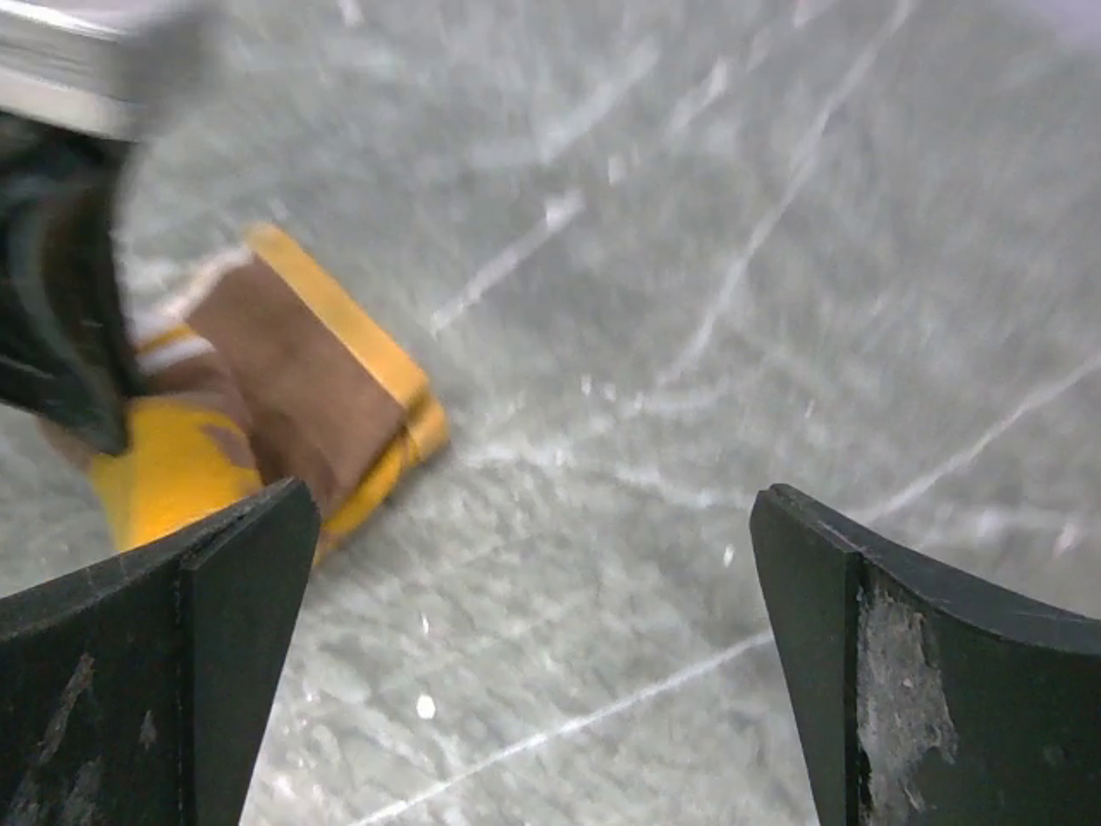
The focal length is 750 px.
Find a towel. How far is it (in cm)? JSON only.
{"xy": [291, 391], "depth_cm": 29.8}
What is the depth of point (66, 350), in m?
0.230
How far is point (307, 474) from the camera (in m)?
0.289
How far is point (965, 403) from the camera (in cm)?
32.7
